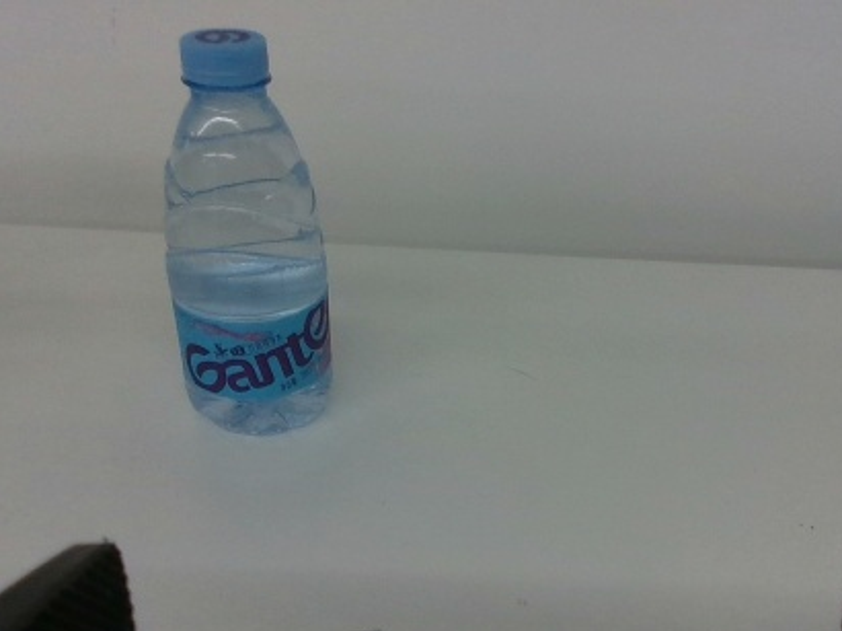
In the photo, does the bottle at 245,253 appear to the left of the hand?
yep

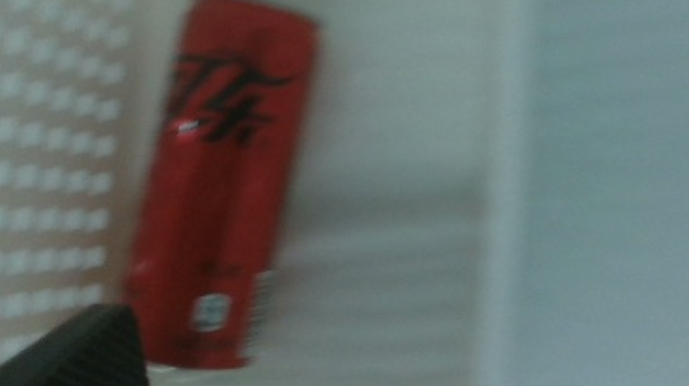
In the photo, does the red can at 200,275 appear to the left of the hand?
yep

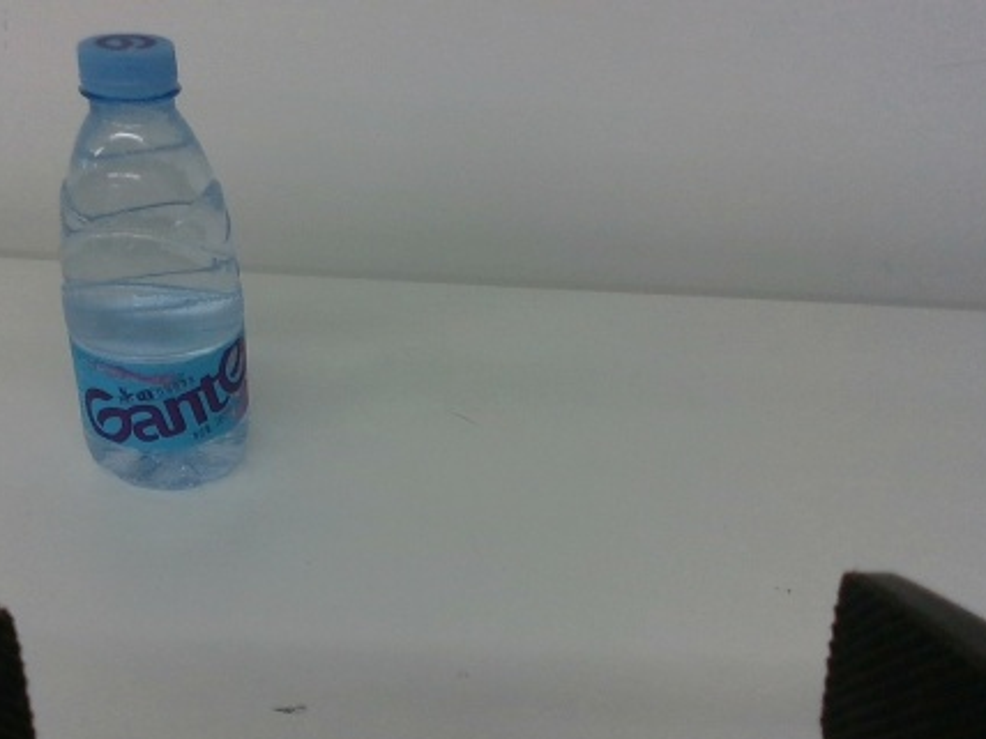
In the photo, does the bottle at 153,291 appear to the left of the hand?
yep

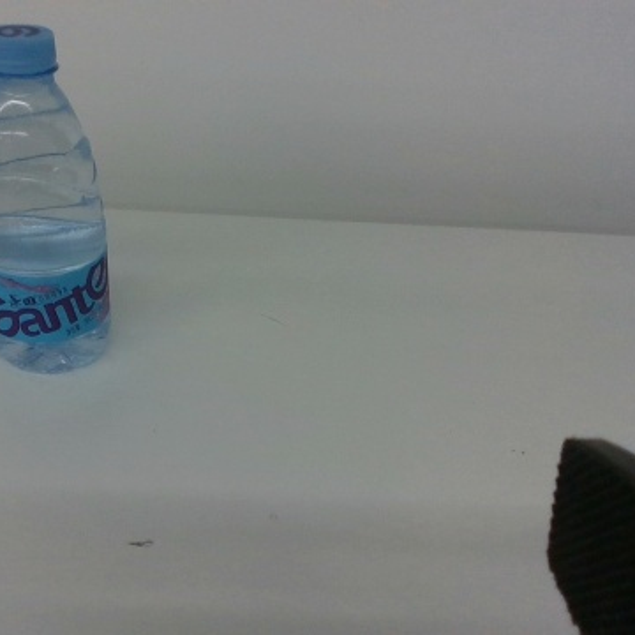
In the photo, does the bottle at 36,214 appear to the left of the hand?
yep

